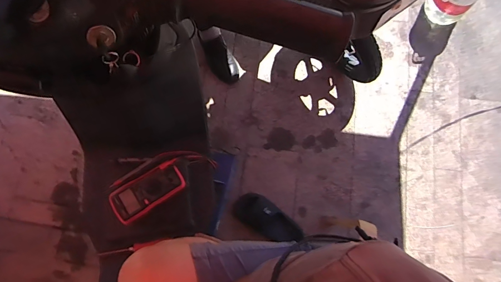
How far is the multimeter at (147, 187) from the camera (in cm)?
84.7
